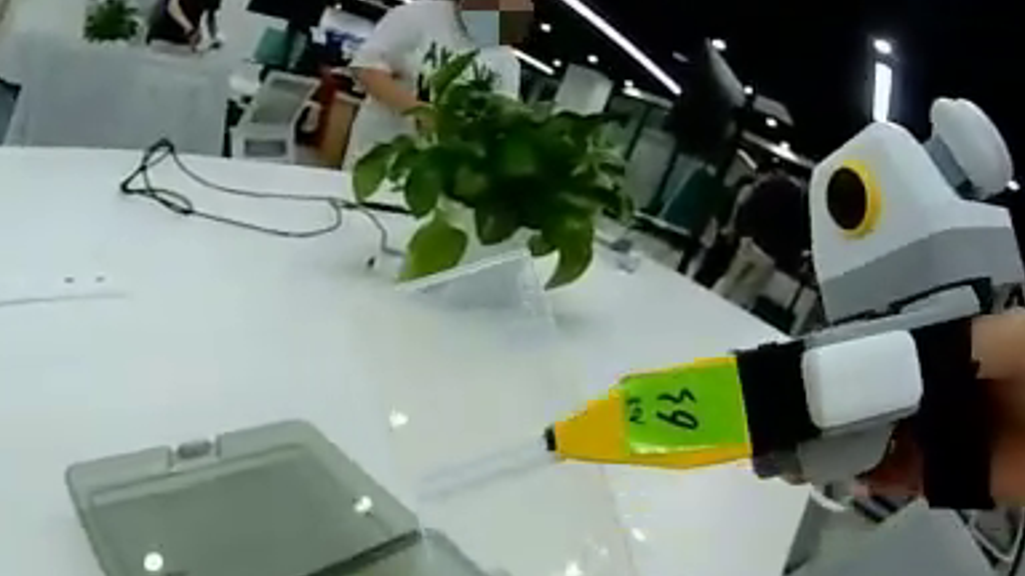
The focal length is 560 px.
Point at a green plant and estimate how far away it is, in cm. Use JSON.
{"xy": [537, 169], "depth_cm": 61.5}
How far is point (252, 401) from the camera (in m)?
0.388
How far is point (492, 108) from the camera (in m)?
0.646
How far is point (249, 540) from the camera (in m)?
0.250
